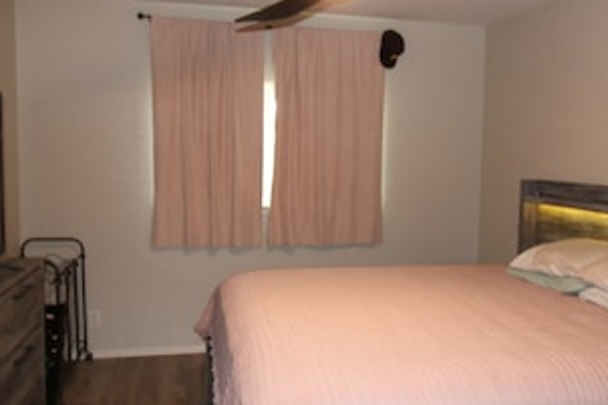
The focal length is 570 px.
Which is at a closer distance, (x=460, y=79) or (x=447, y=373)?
(x=447, y=373)

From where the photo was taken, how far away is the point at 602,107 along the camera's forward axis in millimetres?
3130

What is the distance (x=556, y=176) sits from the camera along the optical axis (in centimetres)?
353

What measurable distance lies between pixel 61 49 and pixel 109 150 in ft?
2.37

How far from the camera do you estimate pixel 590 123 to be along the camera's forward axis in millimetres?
3229

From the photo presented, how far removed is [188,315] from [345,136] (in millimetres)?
1727

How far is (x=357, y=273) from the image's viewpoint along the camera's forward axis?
3.21m

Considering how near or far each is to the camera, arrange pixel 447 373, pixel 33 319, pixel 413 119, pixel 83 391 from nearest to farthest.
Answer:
pixel 447 373, pixel 33 319, pixel 83 391, pixel 413 119

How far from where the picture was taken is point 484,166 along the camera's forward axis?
4.43m

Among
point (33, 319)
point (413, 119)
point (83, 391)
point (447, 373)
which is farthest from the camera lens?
point (413, 119)

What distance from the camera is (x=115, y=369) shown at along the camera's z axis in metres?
3.84

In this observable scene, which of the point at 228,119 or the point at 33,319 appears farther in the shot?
the point at 228,119

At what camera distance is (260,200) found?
409cm

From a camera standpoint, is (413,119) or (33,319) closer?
(33,319)

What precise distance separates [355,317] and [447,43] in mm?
2838

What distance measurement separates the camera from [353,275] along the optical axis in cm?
315

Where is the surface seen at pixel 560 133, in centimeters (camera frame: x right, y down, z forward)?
(164, -44, 351)

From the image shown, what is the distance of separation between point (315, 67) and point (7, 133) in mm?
2057

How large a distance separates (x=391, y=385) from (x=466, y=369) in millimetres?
265

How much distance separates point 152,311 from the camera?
161 inches

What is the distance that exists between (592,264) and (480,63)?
2298 mm

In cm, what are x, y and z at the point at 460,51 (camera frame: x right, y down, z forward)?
(124, -119, 438)

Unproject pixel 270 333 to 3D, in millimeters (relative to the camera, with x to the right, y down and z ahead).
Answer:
(-115, 477, 2077)
